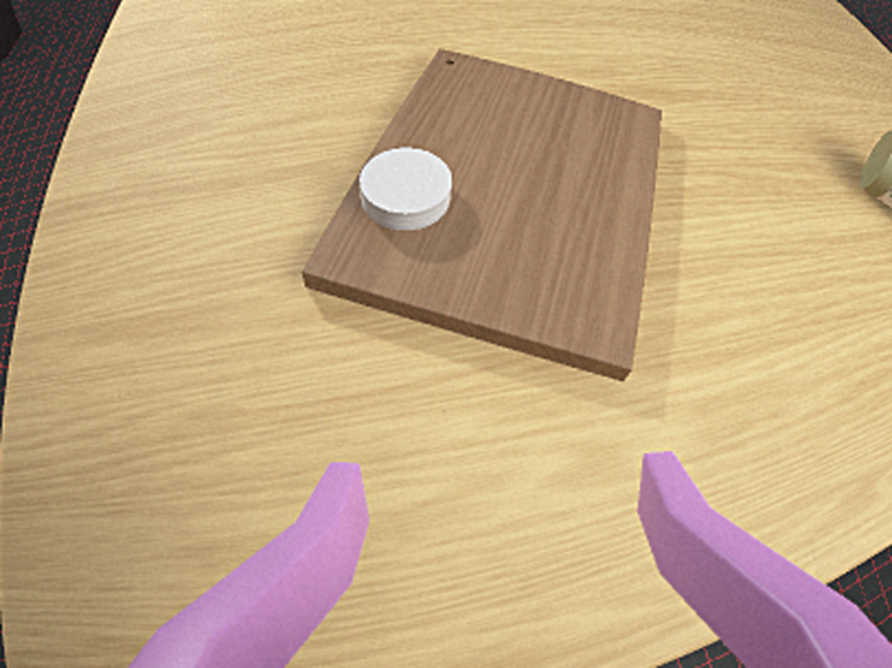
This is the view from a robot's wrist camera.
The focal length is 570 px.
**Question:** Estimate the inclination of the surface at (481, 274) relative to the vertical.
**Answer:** Approx. 90 degrees.

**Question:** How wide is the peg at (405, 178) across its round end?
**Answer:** Approx. 2 inches.

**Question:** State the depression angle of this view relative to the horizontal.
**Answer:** Approx. 60 degrees.

